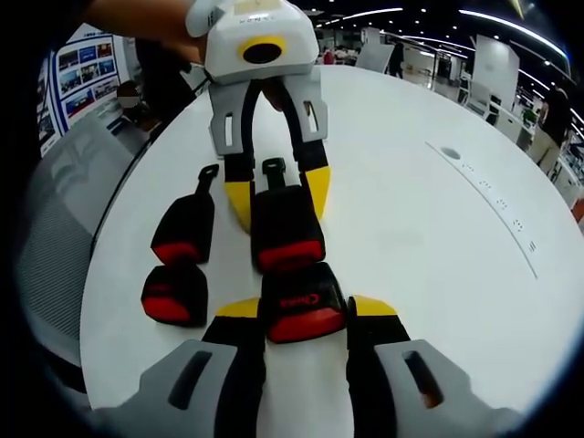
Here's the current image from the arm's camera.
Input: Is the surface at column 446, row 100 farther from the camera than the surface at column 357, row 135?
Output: Yes
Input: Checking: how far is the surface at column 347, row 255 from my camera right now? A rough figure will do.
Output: Around 149 millimetres.
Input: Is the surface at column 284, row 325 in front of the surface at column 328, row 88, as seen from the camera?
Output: Yes
